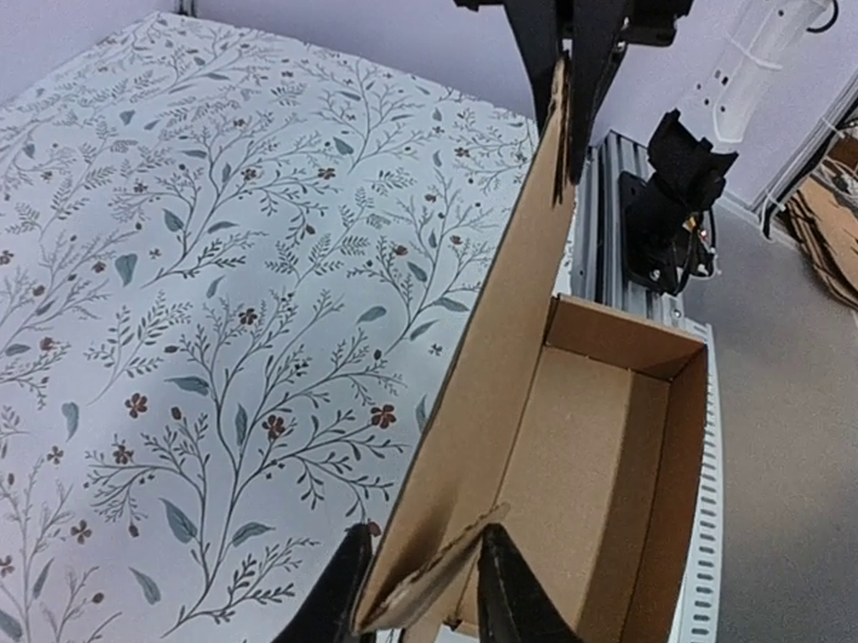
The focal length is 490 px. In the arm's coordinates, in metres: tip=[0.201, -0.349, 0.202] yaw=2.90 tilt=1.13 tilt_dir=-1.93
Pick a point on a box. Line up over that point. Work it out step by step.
Box: pixel (565, 431)
Where the gripper would land: (343, 595)
Offset right in the picture ≈ 0.117 m
Offset up in the picture ≈ 0.092 m
Picture right, in the arm's axes = (cos(yaw), sin(yaw)) = (cos(2.90), sin(2.90)) = (-0.971, 0.239)
Picture up, in the arm's axes = (-sin(yaw), cos(yaw)) = (-0.239, -0.971)
Move = offset right * picture right + offset up * picture up = 0.117 * (-0.971, 0.239) + 0.092 * (-0.239, -0.971) = (-0.136, -0.061) m
Target = tip + move = (0.201, -0.349) + (-0.136, -0.061) = (0.065, -0.410) m
Distance to move = sqrt((-0.136)^2 + (-0.061)^2) = 0.149 m
Already lined up (within 0.02 m)? 0.149 >= 0.02, so no
